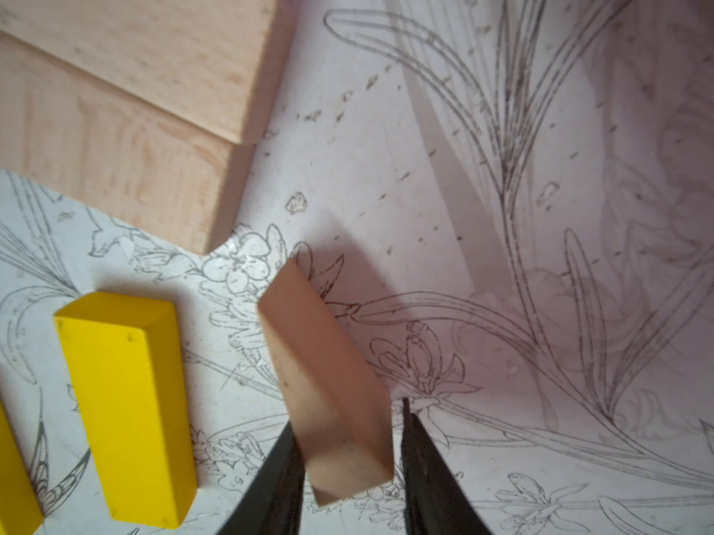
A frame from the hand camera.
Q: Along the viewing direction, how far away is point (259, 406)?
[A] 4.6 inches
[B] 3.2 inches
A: [A]
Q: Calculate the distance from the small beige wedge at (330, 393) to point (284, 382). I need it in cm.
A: 1.2 centimetres
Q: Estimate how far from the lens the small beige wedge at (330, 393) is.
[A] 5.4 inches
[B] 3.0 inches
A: [B]
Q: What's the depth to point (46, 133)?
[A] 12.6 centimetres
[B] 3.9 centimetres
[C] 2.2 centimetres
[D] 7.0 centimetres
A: [D]
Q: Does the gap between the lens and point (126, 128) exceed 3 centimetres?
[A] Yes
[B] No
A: [A]
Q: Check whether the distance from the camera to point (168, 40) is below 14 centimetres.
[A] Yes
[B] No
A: [A]
